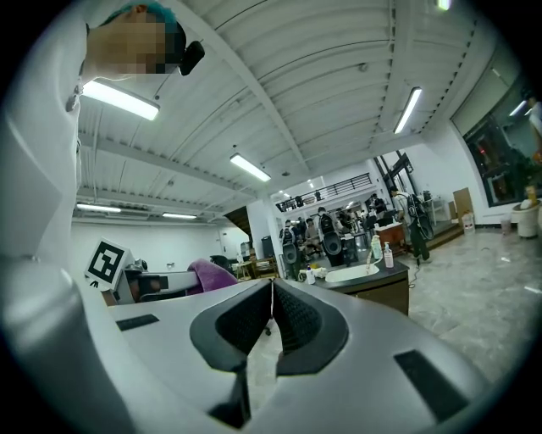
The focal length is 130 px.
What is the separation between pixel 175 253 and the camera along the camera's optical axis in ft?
12.86

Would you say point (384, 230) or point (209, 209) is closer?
point (384, 230)

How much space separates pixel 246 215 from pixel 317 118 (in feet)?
12.29

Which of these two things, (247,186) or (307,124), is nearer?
(307,124)

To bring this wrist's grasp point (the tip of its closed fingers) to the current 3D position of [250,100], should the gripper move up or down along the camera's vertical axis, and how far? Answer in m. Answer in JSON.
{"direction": "up", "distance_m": 1.520}

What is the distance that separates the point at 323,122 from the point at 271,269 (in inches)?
153.65

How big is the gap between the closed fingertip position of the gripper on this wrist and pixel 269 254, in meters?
4.25

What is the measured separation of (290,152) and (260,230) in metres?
2.65

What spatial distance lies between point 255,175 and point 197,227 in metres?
3.80

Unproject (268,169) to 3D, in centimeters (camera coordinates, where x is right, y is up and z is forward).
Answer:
(-10.5, 116.7, 304.8)

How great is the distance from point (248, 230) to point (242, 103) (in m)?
3.91

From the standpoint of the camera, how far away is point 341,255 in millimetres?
2495

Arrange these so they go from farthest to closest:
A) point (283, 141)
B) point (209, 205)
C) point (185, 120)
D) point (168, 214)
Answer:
point (209, 205)
point (168, 214)
point (283, 141)
point (185, 120)

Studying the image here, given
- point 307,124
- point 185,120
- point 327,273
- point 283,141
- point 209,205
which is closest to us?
point 327,273

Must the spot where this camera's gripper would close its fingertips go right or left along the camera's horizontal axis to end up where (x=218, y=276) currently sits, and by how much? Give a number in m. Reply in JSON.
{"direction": "left", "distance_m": 0.081}

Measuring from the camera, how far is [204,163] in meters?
2.23

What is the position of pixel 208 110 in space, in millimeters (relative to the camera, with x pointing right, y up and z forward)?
(-810, 1350, 1257)

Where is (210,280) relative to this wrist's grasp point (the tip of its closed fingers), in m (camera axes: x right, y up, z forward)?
(-0.093, -0.051, 0.076)

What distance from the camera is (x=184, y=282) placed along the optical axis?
0.568 feet

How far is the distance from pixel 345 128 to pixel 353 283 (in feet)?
8.80

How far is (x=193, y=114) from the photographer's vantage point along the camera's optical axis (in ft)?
4.06

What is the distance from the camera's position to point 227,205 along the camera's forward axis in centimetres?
456.2

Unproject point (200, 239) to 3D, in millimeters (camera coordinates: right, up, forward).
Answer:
(-2927, -939, 4767)

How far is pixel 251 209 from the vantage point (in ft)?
14.65

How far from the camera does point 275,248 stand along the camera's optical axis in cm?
372.6

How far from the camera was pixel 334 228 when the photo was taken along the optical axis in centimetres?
248.6
